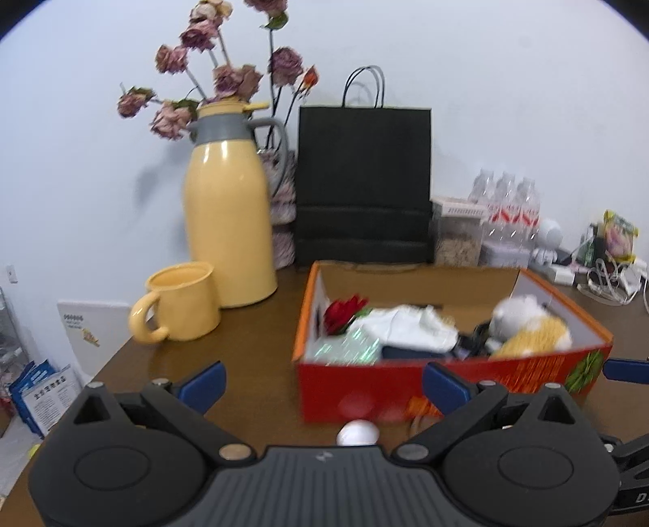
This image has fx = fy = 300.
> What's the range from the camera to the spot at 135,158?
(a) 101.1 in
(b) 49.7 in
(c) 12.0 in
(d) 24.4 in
(d)
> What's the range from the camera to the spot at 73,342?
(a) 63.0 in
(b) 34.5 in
(b)
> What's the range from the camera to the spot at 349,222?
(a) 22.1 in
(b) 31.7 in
(a)
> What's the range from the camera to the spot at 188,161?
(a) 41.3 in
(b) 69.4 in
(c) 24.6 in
(c)
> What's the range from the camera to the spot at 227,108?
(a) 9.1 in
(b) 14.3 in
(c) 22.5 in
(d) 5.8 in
(b)
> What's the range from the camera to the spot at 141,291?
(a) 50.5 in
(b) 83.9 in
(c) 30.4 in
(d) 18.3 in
(c)
